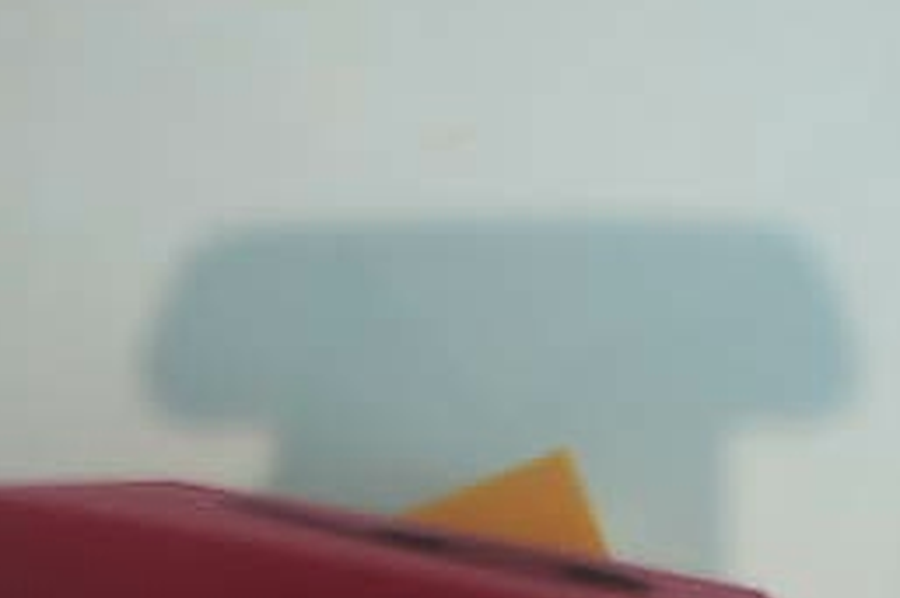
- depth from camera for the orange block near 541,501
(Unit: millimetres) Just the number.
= 145
